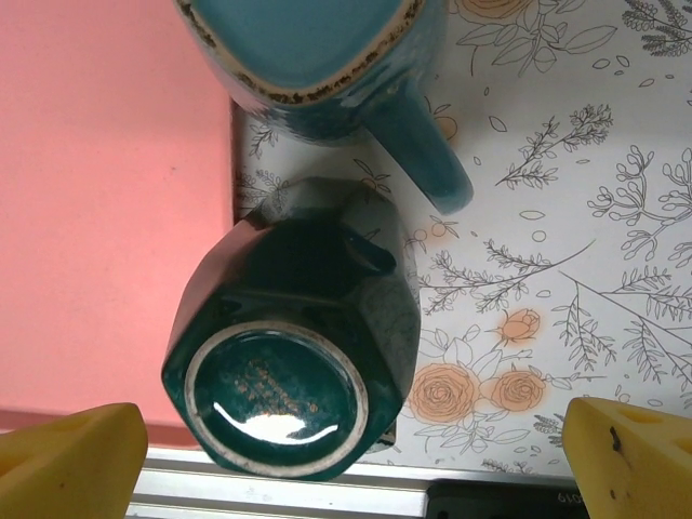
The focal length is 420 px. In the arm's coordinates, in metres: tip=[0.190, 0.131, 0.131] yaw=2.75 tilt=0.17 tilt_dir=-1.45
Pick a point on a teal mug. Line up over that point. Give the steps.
Teal mug: at (324, 54)
Going straight down, the gripper lands at: (356, 396)
Gap right in the image: about -0.007 m
Gap up in the image: about 0.076 m
Image right, in the arm's axes = (cos(yaw), sin(yaw)) = (cos(2.75), sin(2.75)) = (-0.924, 0.382)
Image up, in the arm's axes = (-sin(yaw), cos(yaw)) = (-0.382, -0.924)
Move = gap right * image right + gap up * image up = -0.007 * (-0.924, 0.382) + 0.076 * (-0.382, -0.924) = (-0.023, -0.073) m
New position = tip + move = (0.190, 0.131) + (-0.023, -0.073) = (0.167, 0.058) m
Distance to move = sqrt((-0.023)^2 + (-0.073)^2) = 0.077 m
Lined up already (within 0.02 m)? 0.077 >= 0.02, so no
